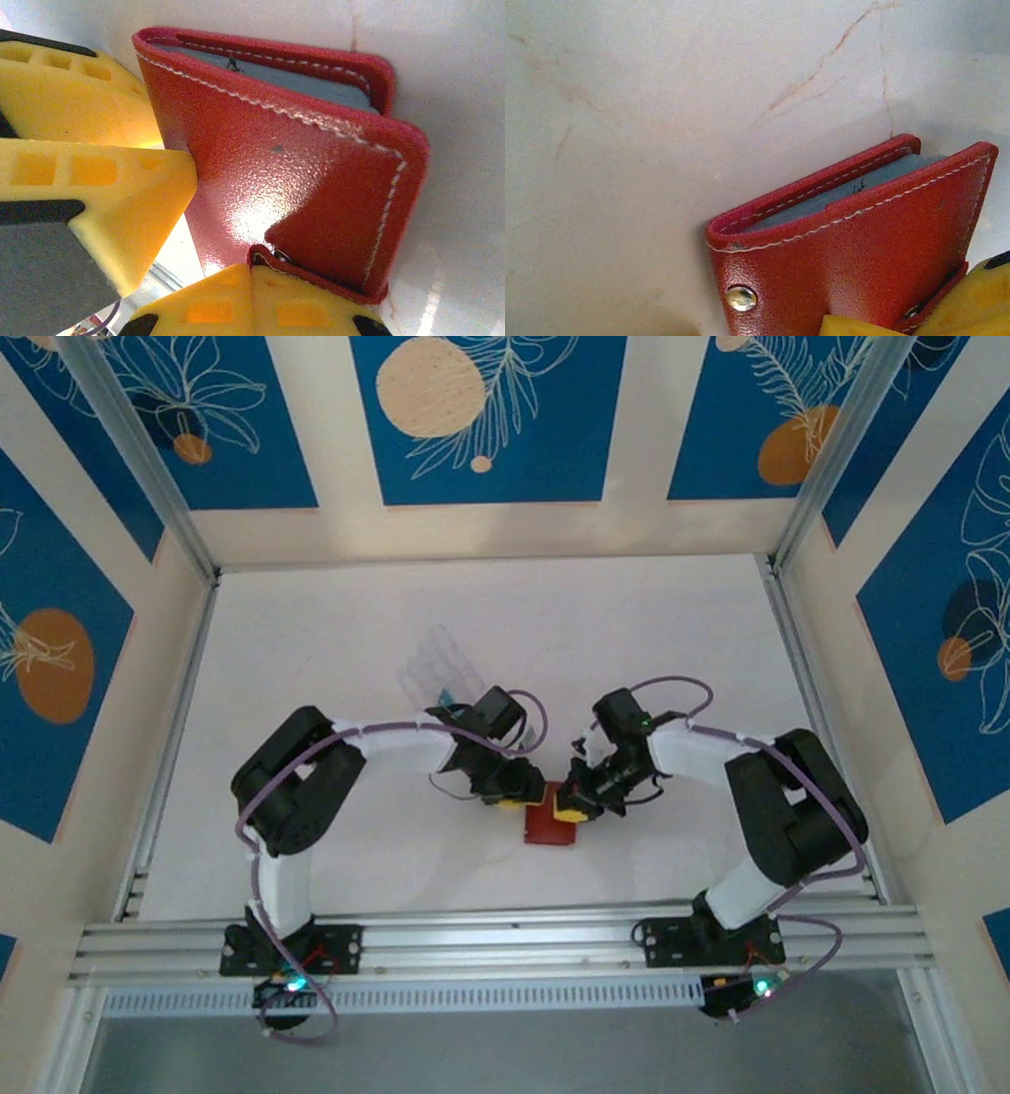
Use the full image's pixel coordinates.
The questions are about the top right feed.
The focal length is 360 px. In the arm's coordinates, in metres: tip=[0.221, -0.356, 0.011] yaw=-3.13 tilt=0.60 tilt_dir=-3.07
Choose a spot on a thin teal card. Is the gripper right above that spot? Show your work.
Thin teal card: at (816, 204)
Going straight down, the gripper lands at: (755, 332)
Error right in the picture ≈ 0.008 m
Error up in the picture ≈ 0.038 m
Picture right, in the arm's axes = (cos(yaw), sin(yaw)) = (cos(-3.13), sin(-3.13)) = (-1.000, -0.012)
Picture up, in the arm's axes = (-sin(yaw), cos(yaw)) = (0.012, -1.000)
Move = error right × picture right + error up × picture up = 0.008 × (-1.000, -0.012) + 0.038 × (0.012, -1.000) = (-0.008, -0.038) m
New position = tip + move = (0.221, -0.356) + (-0.008, -0.038) = (0.213, -0.394) m
Distance to move = √((-0.008)² + (-0.038)²) = 0.039 m
Lined up (within 0.02 m)? 0.039 ≥ 0.02, so no
